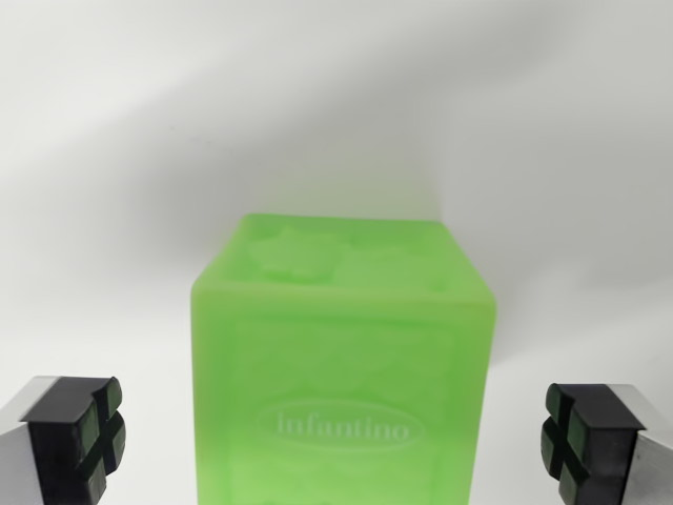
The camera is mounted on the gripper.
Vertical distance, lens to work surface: 137 mm.
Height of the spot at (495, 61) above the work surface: 0 mm.
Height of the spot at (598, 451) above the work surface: 60 mm.
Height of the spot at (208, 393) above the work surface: 52 mm.
